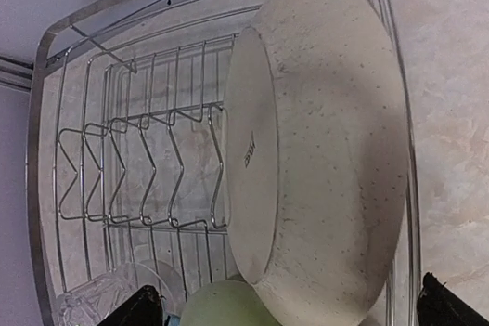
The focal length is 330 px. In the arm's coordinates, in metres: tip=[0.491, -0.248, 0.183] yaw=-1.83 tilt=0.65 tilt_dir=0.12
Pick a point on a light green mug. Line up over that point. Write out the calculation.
Light green mug: at (226, 325)
Spot straight below the gripper: (345, 231)
Gap right in the image ≈ -0.060 m
Gap up in the image ≈ -0.046 m
Image right, in the arm's axes = (cos(yaw), sin(yaw)) = (cos(-1.83), sin(-1.83)) = (-0.256, -0.967)
Image up, in the arm's axes = (-sin(yaw), cos(yaw)) = (0.967, -0.256)
Move = gap right * image right + gap up * image up = -0.060 * (-0.256, -0.967) + (-0.046) * (0.967, -0.256) = (-0.029, 0.070) m
Goal = tip + move = (0.491, -0.248) + (-0.029, 0.070) = (0.462, -0.178) m
Distance to move = sqrt((-0.029)^2 + 0.070^2) = 0.076 m
Lined up before the move (within 0.02 m)? 0.076 >= 0.02, so no
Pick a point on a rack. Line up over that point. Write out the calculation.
Rack: at (126, 140)
Spot straight below the gripper: (345, 231)
Gap right in the image ≈ -0.232 m
Gap up in the image ≈ 0.088 m
Image right, in the arm's axes = (cos(yaw), sin(yaw)) = (cos(-1.83), sin(-1.83)) = (-0.256, -0.967)
Image up, in the arm's axes = (-sin(yaw), cos(yaw)) = (0.967, -0.256)
Move = gap right * image right + gap up * image up = -0.232 * (-0.256, -0.967) + 0.088 * (0.967, -0.256) = (0.144, 0.202) m
Goal = tip + move = (0.491, -0.248) + (0.144, 0.202) = (0.635, -0.046) m
Distance to move = sqrt(0.144^2 + 0.202^2) = 0.248 m
Lined up before the move (within 0.02 m)? 0.248 >= 0.02, so no
